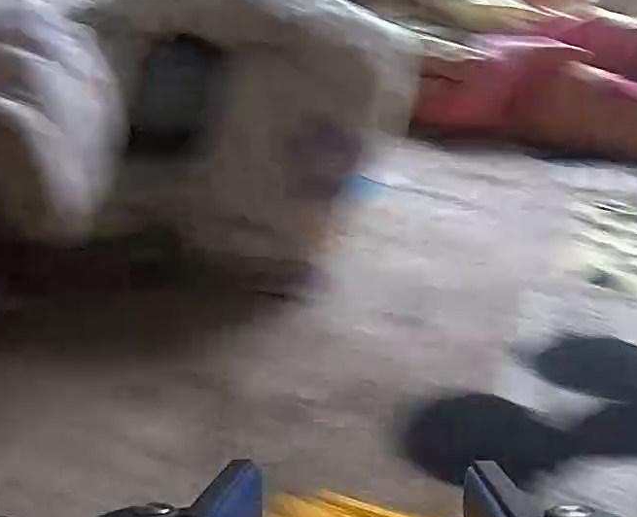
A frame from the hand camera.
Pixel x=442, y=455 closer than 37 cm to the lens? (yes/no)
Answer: yes
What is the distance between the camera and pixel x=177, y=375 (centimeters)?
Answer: 32.0 cm
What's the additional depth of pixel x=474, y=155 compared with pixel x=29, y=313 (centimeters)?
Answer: 41.1 cm
